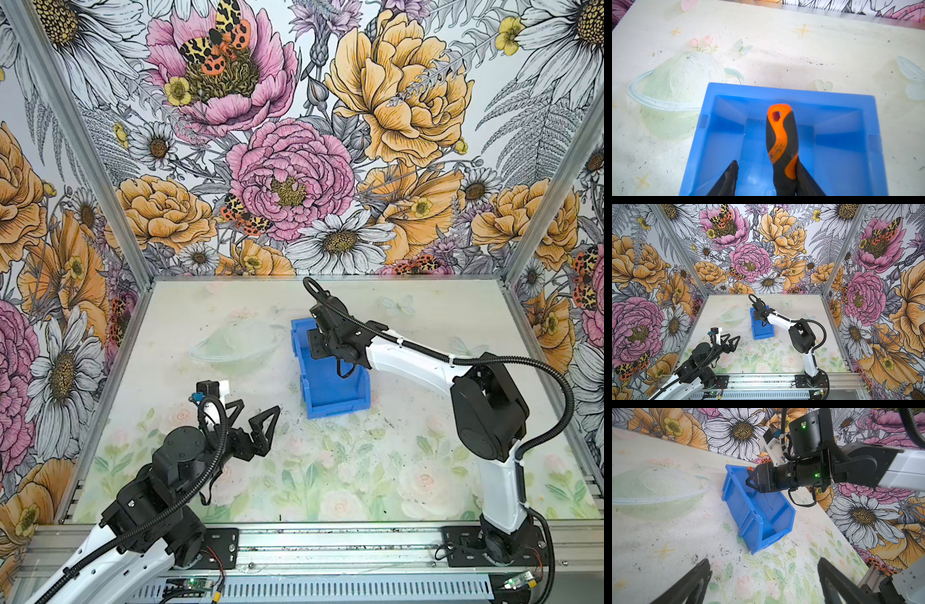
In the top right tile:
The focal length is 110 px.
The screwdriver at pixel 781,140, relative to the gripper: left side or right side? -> Right
